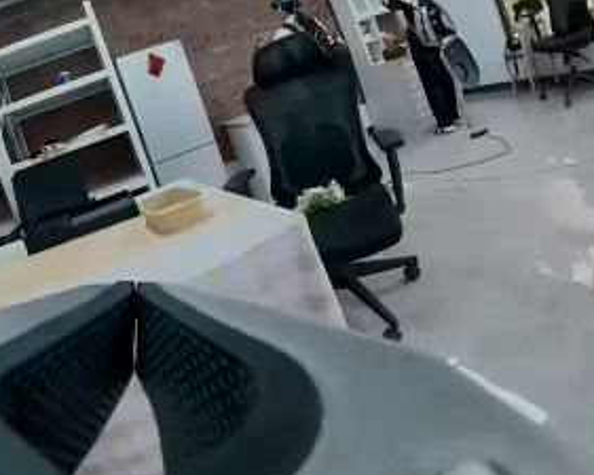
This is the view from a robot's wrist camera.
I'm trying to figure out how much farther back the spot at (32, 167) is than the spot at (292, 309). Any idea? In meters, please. 0.92 metres
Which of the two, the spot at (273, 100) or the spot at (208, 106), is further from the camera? the spot at (208, 106)
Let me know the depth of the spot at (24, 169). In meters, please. 1.45 metres
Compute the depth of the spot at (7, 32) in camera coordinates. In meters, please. 1.49 metres
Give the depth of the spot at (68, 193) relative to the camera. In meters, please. 1.55 metres
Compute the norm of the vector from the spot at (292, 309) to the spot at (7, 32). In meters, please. 3.02 metres
